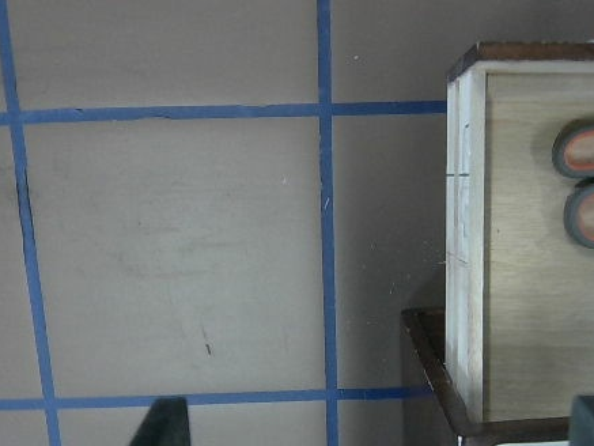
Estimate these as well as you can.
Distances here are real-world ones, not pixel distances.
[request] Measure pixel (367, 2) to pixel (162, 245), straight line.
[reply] 25cm
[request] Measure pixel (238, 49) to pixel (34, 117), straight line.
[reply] 17cm
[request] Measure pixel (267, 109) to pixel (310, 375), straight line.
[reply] 22cm
